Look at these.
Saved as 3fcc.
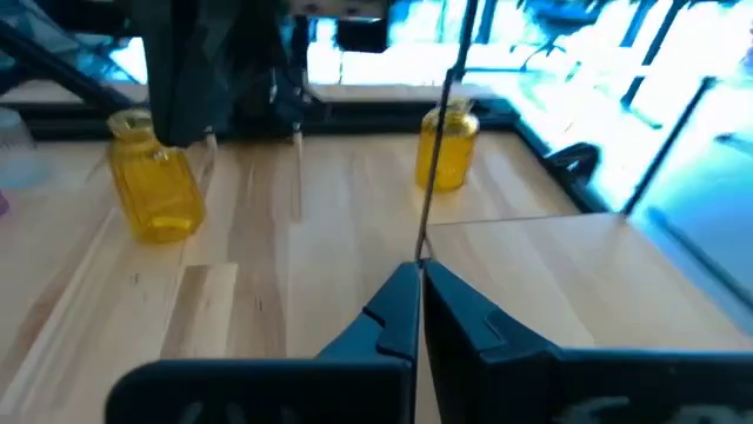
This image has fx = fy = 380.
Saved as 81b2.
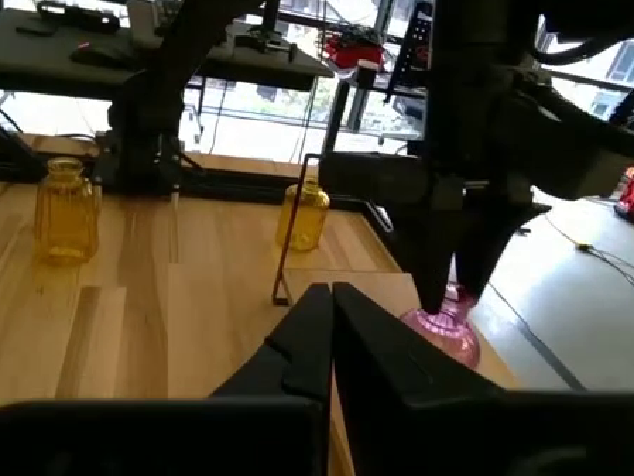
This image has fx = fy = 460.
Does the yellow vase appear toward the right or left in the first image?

left

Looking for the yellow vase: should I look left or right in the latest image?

left

